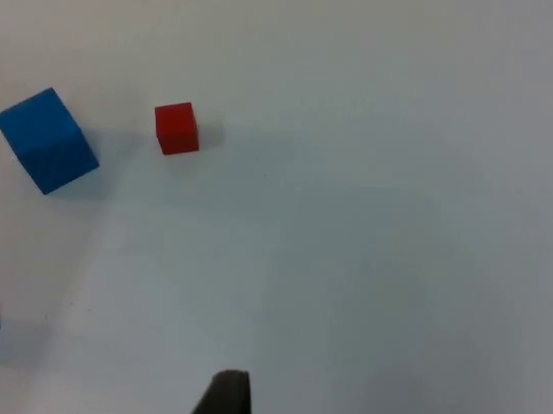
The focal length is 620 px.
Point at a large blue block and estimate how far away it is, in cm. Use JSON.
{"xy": [46, 139], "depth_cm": 45.6}
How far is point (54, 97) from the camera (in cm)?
47.4
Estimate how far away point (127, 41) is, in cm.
57.3
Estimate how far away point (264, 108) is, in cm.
52.9
